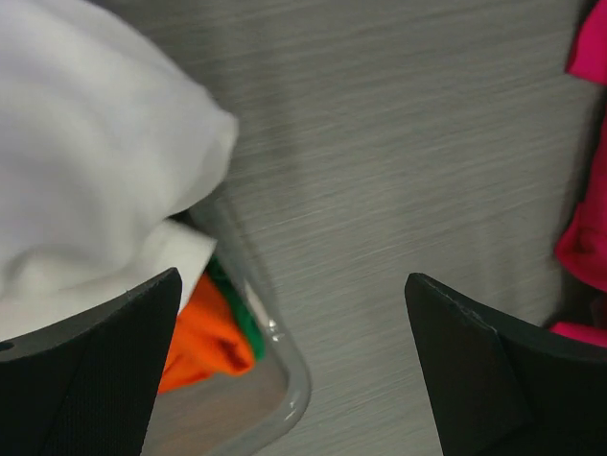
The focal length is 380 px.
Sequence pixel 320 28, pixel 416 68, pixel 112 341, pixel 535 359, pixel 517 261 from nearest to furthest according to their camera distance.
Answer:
pixel 535 359 < pixel 112 341 < pixel 320 28 < pixel 416 68 < pixel 517 261

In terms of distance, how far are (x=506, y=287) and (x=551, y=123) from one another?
0.541ft

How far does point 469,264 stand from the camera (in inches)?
14.39

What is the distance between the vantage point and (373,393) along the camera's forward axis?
37.5 centimetres

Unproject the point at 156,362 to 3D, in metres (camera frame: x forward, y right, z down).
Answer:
(0.121, -0.047, 0.043)

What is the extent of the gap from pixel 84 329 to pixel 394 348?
330 mm

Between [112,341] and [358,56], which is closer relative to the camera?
[112,341]

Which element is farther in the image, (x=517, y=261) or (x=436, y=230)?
(x=517, y=261)

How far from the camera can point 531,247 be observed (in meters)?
0.378

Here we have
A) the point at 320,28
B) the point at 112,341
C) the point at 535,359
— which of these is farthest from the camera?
the point at 320,28

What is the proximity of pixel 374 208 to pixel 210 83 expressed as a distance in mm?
167

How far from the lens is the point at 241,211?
0.994ft

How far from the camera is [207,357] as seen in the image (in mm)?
254

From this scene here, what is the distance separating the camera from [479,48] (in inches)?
12.50

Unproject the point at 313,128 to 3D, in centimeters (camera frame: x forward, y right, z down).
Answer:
(30.1, 0.8, -8.0)

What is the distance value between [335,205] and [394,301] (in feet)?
0.369

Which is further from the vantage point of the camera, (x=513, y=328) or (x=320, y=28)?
(x=320, y=28)

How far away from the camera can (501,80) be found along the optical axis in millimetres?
328

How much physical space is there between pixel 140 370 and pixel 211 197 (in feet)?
0.655

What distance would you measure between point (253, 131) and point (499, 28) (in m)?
0.227

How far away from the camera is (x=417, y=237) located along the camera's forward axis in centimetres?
34.6

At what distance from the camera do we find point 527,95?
338 mm

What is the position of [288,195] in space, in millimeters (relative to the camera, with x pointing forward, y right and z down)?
(309, -13, -27)
